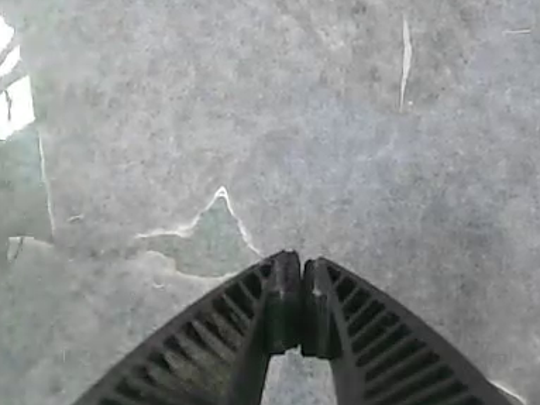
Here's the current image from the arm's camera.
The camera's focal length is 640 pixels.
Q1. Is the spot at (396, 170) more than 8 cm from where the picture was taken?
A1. Yep.

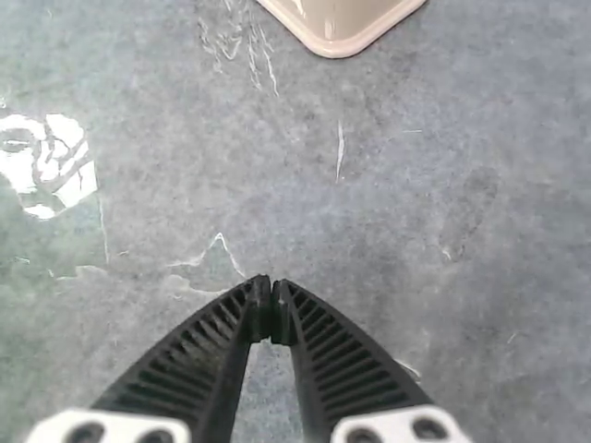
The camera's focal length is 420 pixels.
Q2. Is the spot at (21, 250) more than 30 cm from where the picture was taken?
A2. Nope.

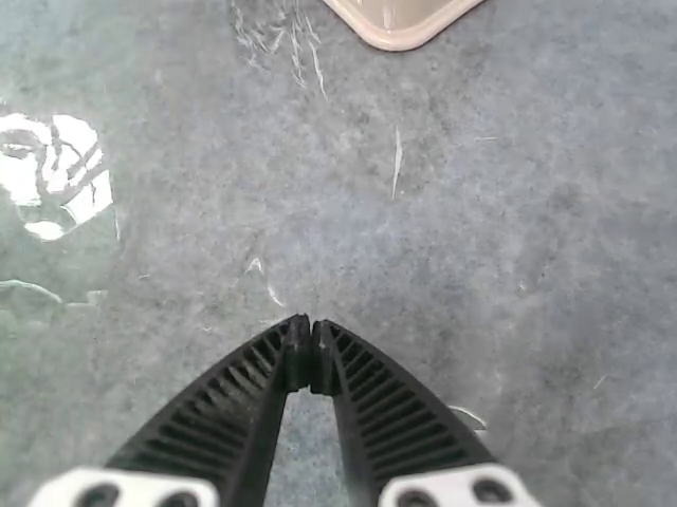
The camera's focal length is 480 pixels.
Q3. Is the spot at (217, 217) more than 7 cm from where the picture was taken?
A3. Yep.

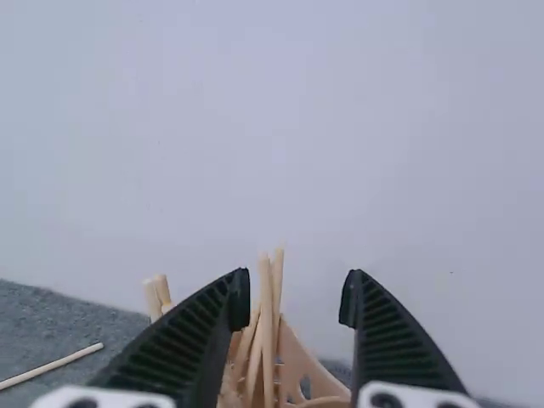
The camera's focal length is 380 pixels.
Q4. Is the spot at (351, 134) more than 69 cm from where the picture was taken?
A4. Nope.

